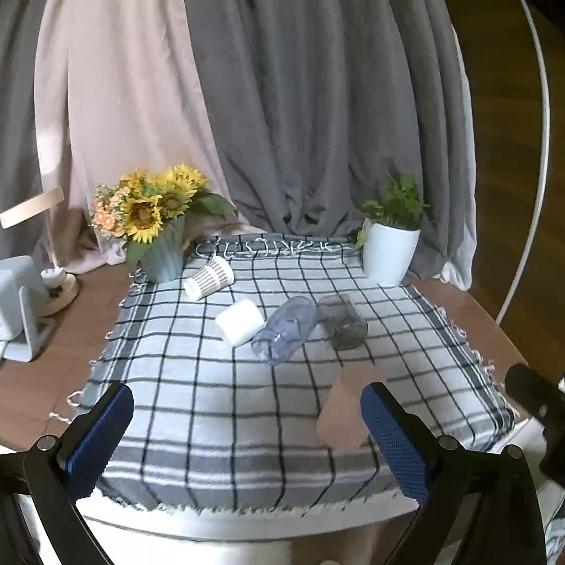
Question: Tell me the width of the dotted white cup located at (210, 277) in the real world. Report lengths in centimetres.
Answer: 5.8 centimetres.

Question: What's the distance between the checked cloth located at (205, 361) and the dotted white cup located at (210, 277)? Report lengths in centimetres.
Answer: 19.7 centimetres.

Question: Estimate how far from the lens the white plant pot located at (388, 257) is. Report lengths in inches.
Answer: 22.4 inches.

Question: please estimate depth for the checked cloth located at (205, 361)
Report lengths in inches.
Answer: 17.5 inches.

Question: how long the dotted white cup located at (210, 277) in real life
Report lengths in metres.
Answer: 0.111 metres.

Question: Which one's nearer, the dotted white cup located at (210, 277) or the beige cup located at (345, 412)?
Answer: The beige cup.

